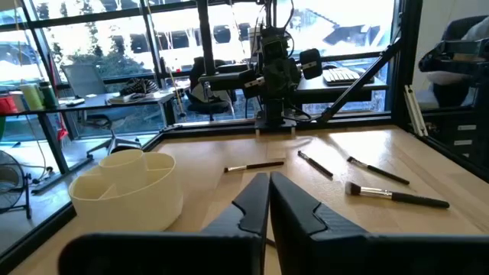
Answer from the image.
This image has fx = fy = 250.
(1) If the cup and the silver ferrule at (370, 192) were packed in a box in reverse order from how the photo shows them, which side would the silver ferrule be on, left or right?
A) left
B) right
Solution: A
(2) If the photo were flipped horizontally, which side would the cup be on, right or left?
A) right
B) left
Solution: A
